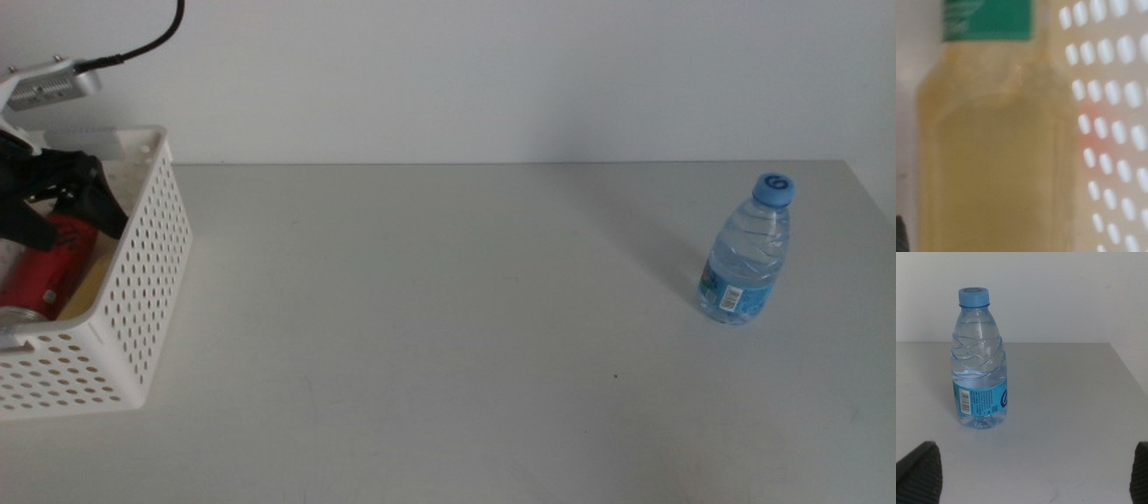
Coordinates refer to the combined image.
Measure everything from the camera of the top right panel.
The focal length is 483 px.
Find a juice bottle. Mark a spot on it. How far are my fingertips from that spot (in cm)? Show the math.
Where the fingertips would meet: at (1060, 249), depth ~ 11.9 cm
Juice bottle: at (991, 146), depth ~ 14.7 cm
Ahead = object depth - fingertip depth = 14.7 - 11.9 = 2.8 cm
Right of the fingertips ~ -2.0 cm
Down from the fingertips ~ -2.4 cm
Total distance = sqrt(ahead**2 + right**2 + down**2) = sqrt(2.8**2 + (-2.0)**2 + (-2.4)**2) = 4.2 cm
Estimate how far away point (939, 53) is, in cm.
19.0
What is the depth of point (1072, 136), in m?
0.163
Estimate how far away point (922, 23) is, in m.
0.189
